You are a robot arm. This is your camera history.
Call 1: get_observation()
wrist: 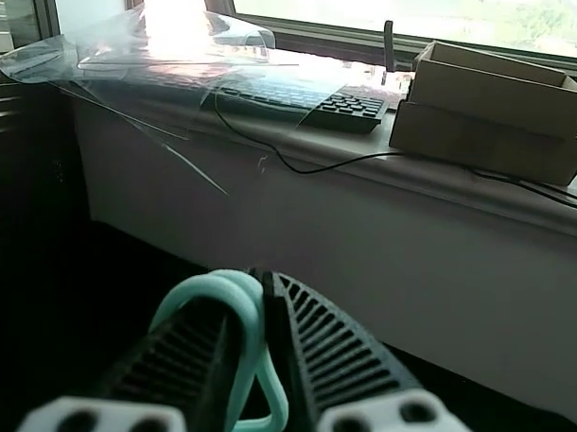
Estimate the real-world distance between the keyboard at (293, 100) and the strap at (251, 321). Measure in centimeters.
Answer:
41.1
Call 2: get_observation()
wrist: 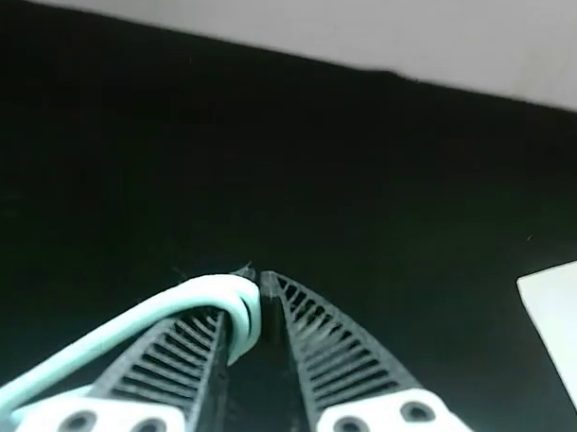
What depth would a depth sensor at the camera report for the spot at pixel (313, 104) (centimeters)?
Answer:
46.7
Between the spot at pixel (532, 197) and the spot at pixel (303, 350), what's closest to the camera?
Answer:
spot at pixel (303, 350)
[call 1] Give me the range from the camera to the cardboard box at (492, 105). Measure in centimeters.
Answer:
40.1
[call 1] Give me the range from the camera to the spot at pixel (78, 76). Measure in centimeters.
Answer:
52.1
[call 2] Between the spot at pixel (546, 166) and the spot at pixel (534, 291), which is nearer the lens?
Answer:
spot at pixel (534, 291)
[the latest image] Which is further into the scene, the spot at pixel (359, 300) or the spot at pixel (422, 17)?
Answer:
spot at pixel (422, 17)
